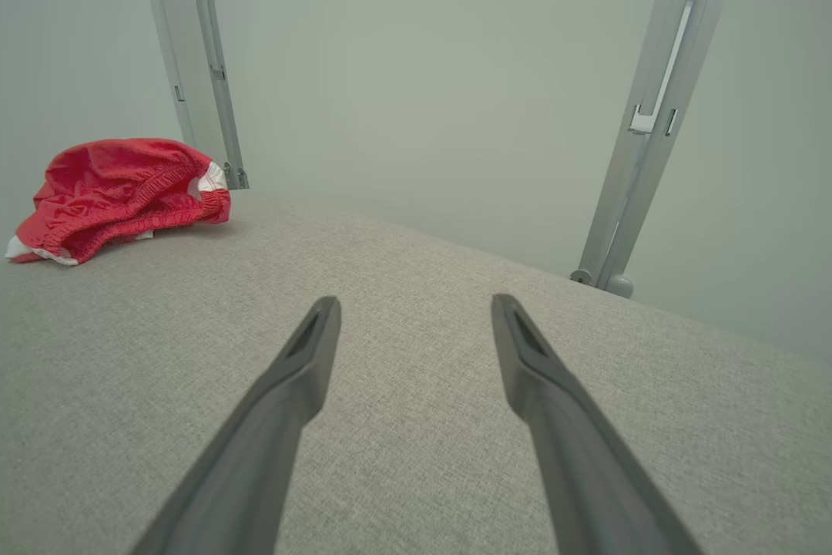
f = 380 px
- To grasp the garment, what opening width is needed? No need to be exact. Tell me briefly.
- Around 103 millimetres, I'd say.
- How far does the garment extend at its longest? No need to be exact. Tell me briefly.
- Around 216 millimetres, longest side.
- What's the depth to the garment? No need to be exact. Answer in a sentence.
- That's 406 millimetres.
